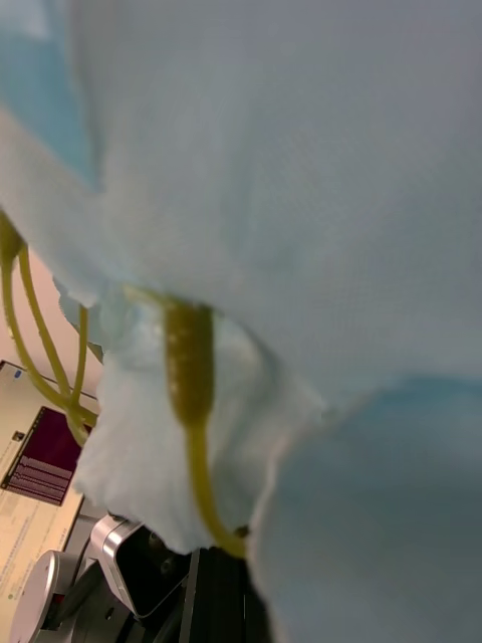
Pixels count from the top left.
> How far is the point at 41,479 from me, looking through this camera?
1818 mm
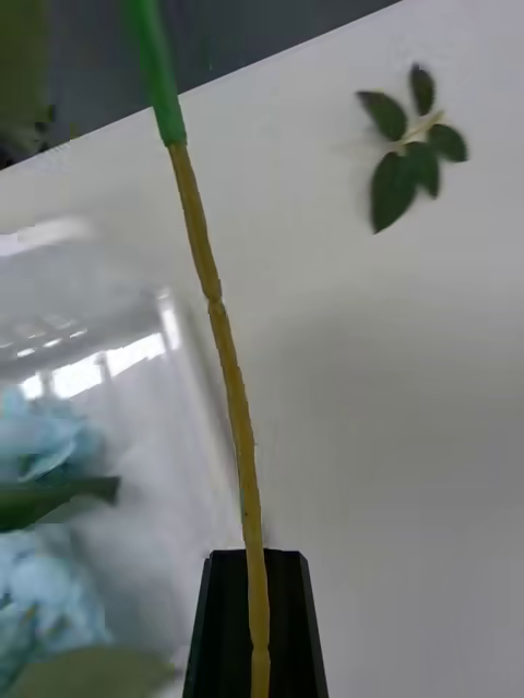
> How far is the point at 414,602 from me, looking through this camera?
316 mm
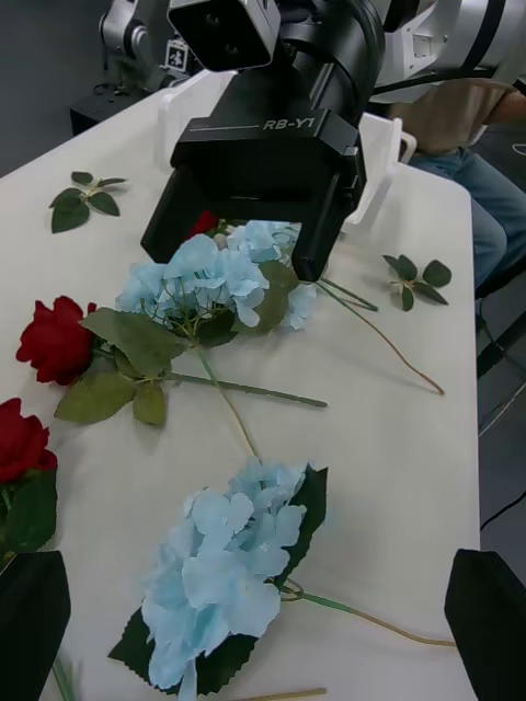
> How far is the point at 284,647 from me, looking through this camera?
318 mm
